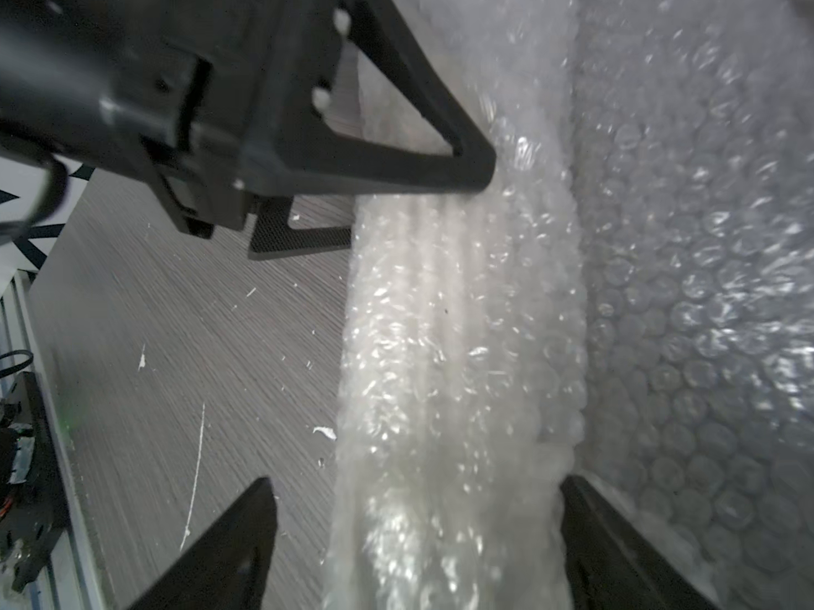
* **fingertip move to the bubble wrap at (781, 426):** 0.105 meters right, 0.002 meters up, 0.019 meters forward
